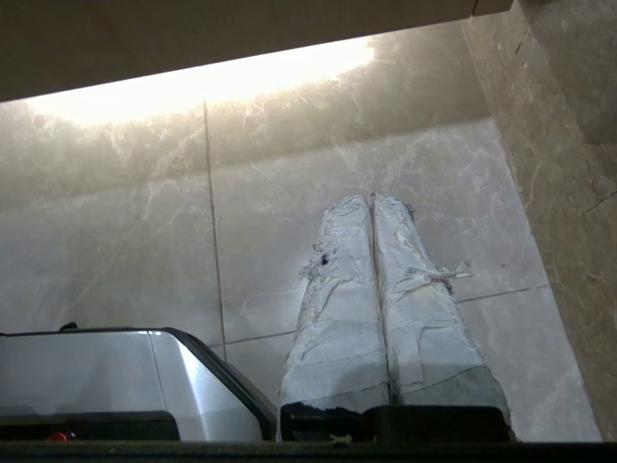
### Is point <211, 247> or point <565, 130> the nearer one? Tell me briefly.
Point <211, 247> and point <565, 130> differ in depth, and the closer of them is point <565, 130>.

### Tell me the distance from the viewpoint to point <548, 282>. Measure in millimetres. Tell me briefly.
Point <548, 282> sits 674 millimeters from the camera.

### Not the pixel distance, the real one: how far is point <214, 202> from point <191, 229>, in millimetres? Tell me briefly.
The distance of point <214, 202> from point <191, 229> is about 63 millimeters.

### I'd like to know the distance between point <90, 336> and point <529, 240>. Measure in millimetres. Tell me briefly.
Point <90, 336> and point <529, 240> sit about 684 millimeters from each other.

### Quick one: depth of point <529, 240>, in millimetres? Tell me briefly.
Relative to the camera, point <529, 240> sits at a depth of 701 millimeters.

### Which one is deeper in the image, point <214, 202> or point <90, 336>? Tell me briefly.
Given point <90, 336> and point <214, 202>, the farther one from the lens is point <214, 202>.

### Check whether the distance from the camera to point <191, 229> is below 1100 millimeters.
Yes

